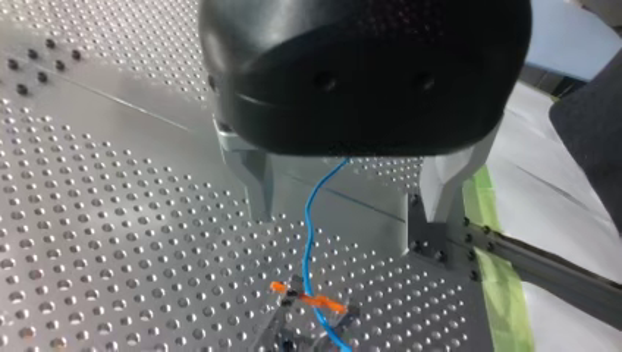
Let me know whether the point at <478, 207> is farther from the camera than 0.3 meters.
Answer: Yes.
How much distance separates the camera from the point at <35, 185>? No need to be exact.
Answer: Approximately 36 centimeters.
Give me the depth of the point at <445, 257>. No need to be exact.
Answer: Approximately 48 centimeters.
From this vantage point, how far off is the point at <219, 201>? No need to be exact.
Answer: Approximately 43 centimeters.
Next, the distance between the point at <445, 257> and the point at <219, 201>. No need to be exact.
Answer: Approximately 25 centimeters.
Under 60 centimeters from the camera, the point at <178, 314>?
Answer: Yes.
